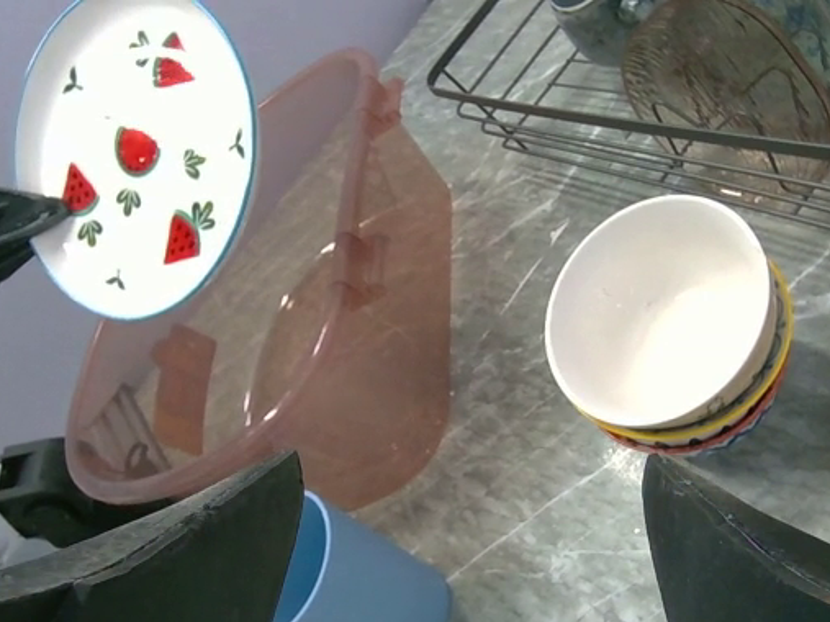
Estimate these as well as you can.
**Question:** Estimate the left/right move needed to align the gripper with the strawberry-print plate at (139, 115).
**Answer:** 8.8 inches left

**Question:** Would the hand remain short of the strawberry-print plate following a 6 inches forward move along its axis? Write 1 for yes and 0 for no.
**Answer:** 1

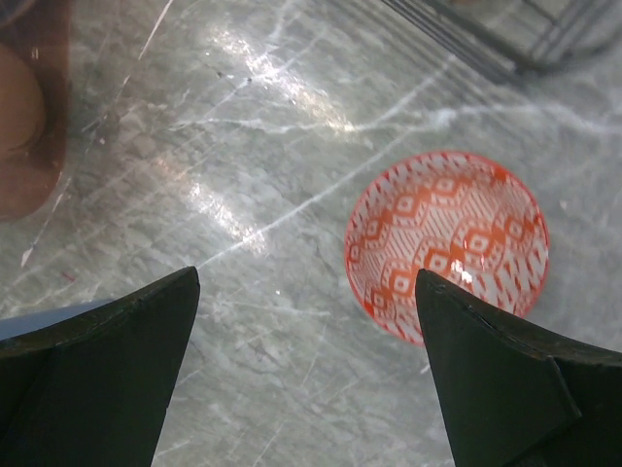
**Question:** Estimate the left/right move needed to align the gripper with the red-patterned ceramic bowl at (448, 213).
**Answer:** 3.7 inches right

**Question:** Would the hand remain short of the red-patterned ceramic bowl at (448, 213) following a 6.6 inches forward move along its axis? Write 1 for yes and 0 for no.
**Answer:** 0

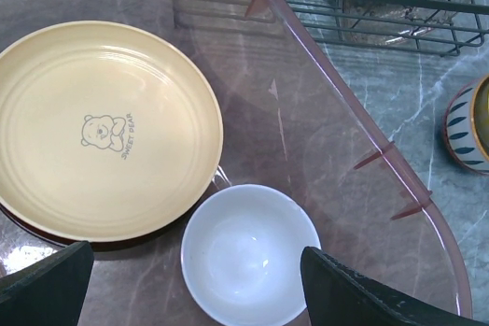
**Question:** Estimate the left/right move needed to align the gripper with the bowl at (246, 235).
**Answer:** 1.5 inches right

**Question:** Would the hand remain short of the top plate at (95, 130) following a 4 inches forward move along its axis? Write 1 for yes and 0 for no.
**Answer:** 1

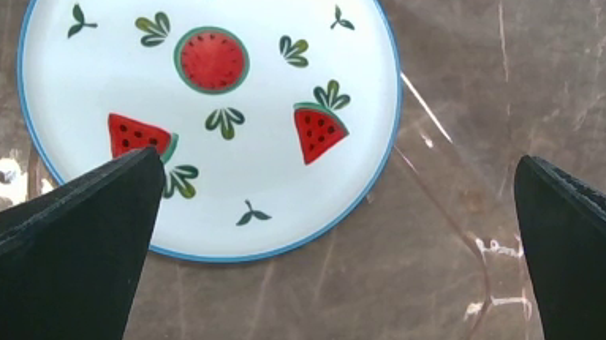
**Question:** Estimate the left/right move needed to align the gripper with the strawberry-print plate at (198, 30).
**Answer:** 3.4 inches left

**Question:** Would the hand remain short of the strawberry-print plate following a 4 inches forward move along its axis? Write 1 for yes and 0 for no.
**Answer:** 1

